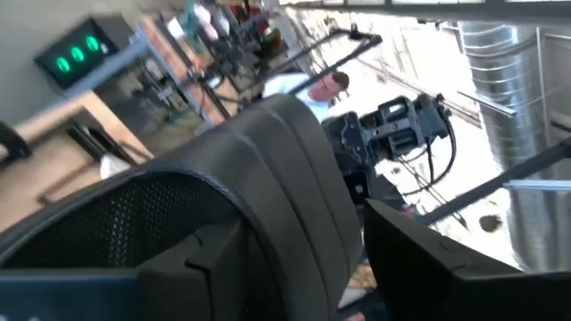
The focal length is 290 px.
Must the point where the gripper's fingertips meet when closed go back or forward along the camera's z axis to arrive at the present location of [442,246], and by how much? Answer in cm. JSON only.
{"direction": "back", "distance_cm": 4.1}

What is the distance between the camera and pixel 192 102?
1.599m

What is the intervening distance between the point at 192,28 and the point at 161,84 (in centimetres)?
96.0

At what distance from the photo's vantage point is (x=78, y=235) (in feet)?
0.321

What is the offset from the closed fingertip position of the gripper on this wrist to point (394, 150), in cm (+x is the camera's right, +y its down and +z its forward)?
(12.5, -3.5, 25.5)

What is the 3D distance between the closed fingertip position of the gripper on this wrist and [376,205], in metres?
0.024

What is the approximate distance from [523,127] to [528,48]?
64.1 cm

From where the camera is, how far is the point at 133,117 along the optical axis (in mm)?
2263

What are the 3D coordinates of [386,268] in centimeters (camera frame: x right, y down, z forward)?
(2.9, 3.1, 8.4)

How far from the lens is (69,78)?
1.793 metres

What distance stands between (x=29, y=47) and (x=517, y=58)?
332.7 cm

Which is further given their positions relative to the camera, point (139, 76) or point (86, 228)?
point (139, 76)

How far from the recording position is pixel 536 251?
3271 millimetres

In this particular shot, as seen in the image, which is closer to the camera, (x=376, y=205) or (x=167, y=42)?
(x=376, y=205)

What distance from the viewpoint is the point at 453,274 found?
0.187 feet

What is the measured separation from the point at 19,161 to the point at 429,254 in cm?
60.2

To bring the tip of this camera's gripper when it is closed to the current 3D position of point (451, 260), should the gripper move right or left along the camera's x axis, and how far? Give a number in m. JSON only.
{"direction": "right", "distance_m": 0.025}

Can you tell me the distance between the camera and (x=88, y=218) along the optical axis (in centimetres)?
9.9

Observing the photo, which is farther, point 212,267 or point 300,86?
point 300,86

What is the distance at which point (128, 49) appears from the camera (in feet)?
4.734

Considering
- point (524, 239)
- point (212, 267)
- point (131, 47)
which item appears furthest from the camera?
point (524, 239)

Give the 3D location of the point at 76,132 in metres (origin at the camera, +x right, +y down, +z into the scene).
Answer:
(-0.432, -0.062, 0.586)

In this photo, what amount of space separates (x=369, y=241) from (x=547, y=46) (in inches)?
113.77

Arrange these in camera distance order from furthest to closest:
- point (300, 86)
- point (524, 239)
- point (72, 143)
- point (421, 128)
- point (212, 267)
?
point (524, 239) → point (300, 86) → point (72, 143) → point (421, 128) → point (212, 267)

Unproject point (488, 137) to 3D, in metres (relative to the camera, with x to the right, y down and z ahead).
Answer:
(1.899, -0.236, 2.707)

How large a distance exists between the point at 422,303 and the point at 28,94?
2192 millimetres

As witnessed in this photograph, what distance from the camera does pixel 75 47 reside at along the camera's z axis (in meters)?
1.734
